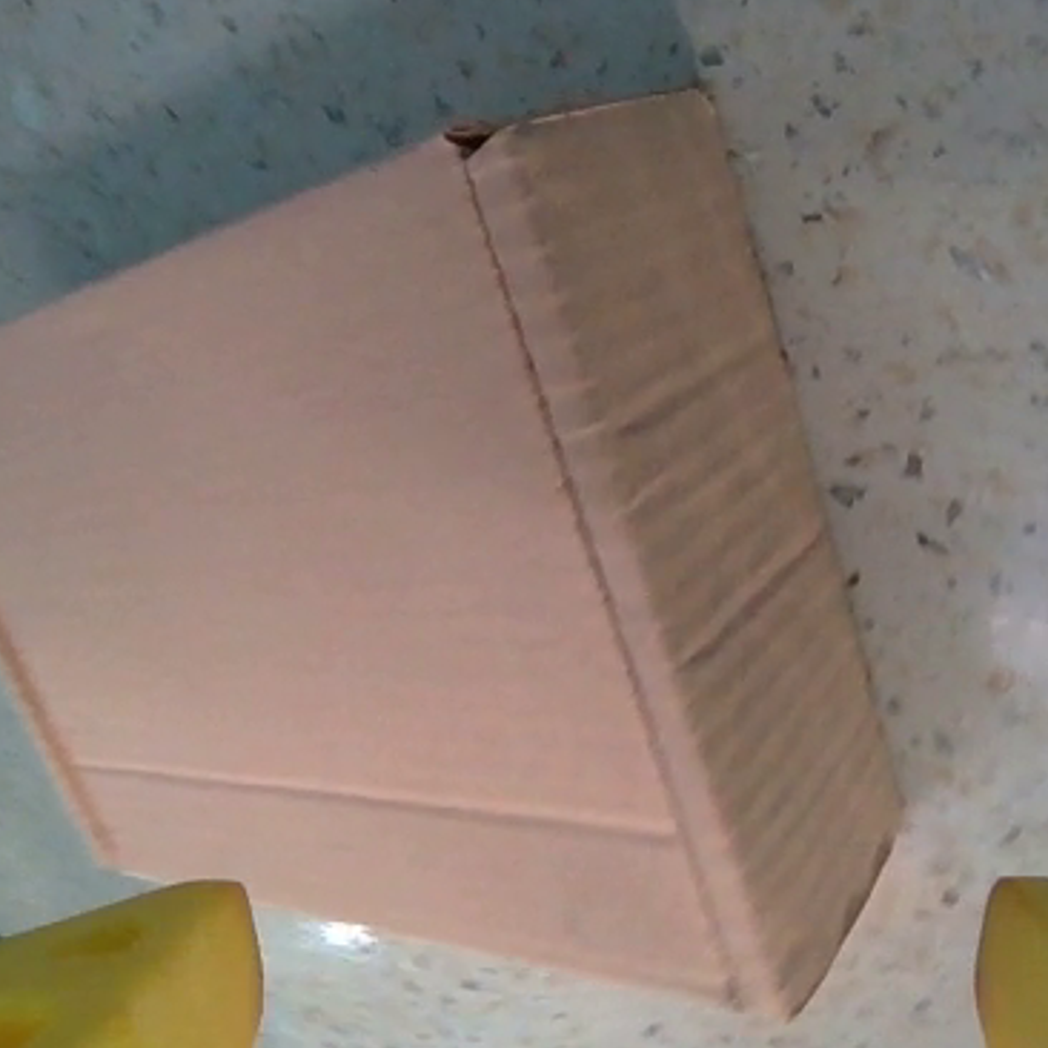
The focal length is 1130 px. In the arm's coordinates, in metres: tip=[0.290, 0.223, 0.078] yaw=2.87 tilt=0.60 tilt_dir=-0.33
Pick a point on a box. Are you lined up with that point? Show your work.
Box: at (387, 539)
Spot straight below the gripper: (906, 612)
Gap right in the image ~ -0.048 m
Gap up in the image ~ 0.015 m
Image right, in the arm's axes = (cos(yaw), sin(yaw)) = (cos(2.87), sin(2.87)) = (-0.963, 0.268)
Image up, in the arm's axes = (-sin(yaw), cos(yaw)) = (-0.268, -0.963)
Move = gap right * image right + gap up * image up = -0.048 * (-0.963, 0.268) + 0.015 * (-0.268, -0.963) = (0.042, -0.027) m
Target = tip + move = (0.290, 0.223) + (0.042, -0.027) = (0.332, 0.196) m
Distance to move = sqrt(0.042**2 + (-0.027)**2) = 0.050 m
Lined up (within 0.02 m)? 0.050 >= 0.02, so no
